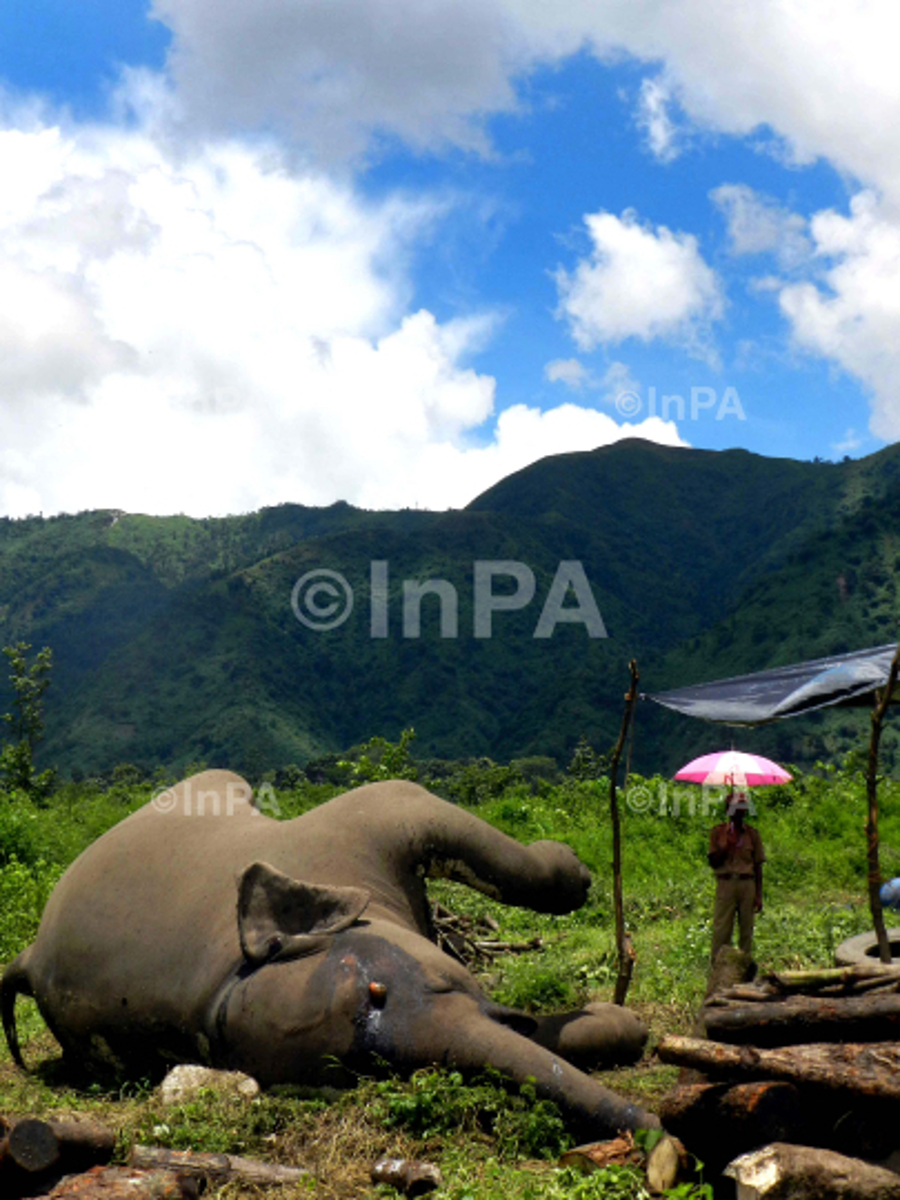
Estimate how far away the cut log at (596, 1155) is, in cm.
489.1
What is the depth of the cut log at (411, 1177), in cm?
484.4
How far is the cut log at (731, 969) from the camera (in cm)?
630.5
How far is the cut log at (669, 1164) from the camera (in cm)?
465.6
